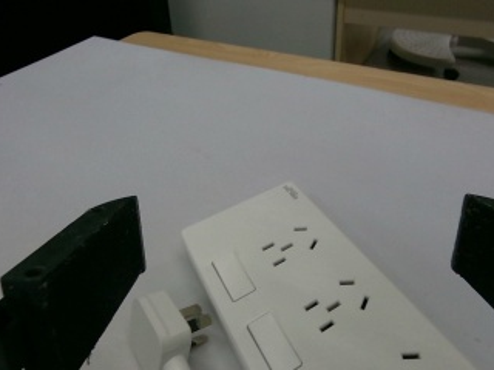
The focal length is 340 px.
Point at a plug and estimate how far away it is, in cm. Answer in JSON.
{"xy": [161, 327], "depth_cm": 15.4}
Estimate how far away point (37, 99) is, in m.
0.42
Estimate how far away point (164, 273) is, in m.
0.22
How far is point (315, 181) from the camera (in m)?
0.27
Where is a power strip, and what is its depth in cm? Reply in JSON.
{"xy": [312, 284], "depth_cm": 17.7}
